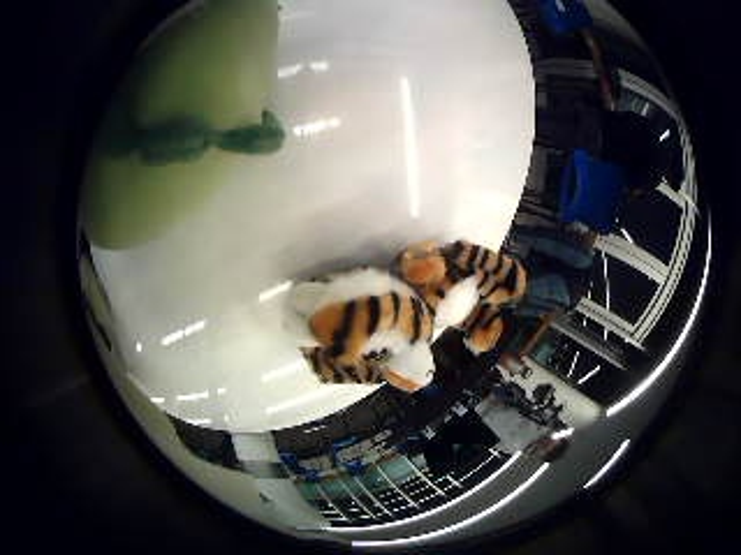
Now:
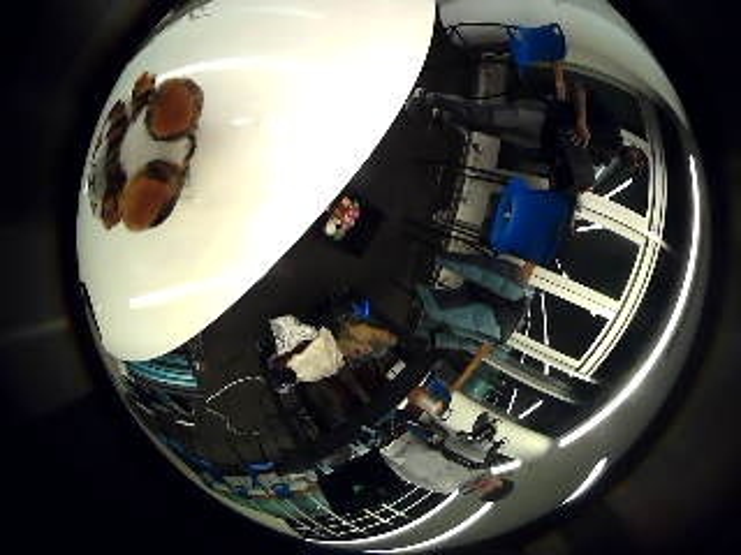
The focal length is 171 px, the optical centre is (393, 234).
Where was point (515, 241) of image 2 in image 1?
[581, 210]
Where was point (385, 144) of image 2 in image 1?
hidden
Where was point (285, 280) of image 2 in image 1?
hidden
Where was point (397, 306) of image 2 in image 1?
hidden
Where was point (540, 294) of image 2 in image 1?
[603, 257]
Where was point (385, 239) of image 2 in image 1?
hidden
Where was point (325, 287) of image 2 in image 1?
hidden
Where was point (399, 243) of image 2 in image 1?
hidden
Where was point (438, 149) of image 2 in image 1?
hidden
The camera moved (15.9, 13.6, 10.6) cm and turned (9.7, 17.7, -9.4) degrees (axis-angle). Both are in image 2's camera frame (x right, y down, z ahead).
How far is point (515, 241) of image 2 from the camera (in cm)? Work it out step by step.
Match in image 1: (581, 210)
Lens distortion: too large to triangulate
Depth ~ 91.2 cm
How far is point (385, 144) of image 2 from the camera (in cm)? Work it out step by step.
Match in image 1: hidden, so can't triangulate
Depth ~ 113.1 cm
